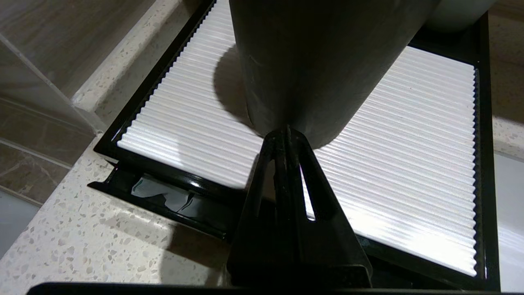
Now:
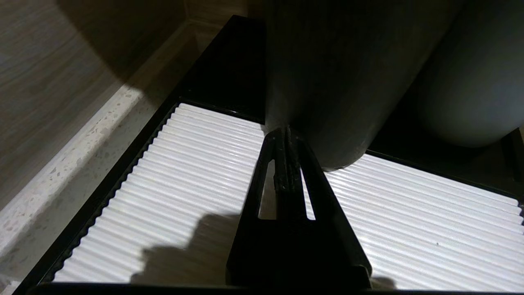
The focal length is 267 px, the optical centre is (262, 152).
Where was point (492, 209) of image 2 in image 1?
[456, 71]
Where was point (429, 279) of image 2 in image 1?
[404, 110]
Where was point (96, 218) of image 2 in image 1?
[170, 68]
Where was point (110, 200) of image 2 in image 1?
[177, 58]
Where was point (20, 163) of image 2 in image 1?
[102, 38]
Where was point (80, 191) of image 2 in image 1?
[141, 71]
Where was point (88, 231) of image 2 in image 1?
[165, 75]
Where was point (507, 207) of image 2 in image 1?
[467, 69]
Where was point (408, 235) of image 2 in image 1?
[393, 86]
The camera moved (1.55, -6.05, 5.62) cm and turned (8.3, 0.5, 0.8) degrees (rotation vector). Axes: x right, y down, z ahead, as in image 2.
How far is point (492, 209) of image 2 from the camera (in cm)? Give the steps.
Match in image 1: (456, 71)
Lens distortion: small
Corrected for the turn = (456, 71) rotated by (-8.3, -0.5, -0.8) degrees = (445, 110)
Disparity in y = 110 - 209 = -99 px
Pixels from centre = 110 - 152 = -42 px
Depth = (focal length * move down - pixels from centre * move ahead) / disparity = (267 * (-6.05) - (-42) * 5.62) / (-99) = (-1615.35 - (-236.04)) / (-99) = -1379.31 / (-99) = 13.9 cm
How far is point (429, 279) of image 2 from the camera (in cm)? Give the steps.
Match in image 1: (404, 110)
Lens distortion: small
Corrected for the turn = (404, 110) rotated by (-8.3, -0.5, -0.8) degrees = (399, 147)
Disparity in y = 147 - 279 = -132 px
Pixels from centre = 147 - 152 = -5 px
Depth = (focal length * move down - pixels from centre * move ahead) / disparity = (267 * (-6.05) - (-5) * 5.62) / (-132) = (-1615.35 - (-28.1)) / (-132) = -1587.25 / (-132) = 12.0 cm
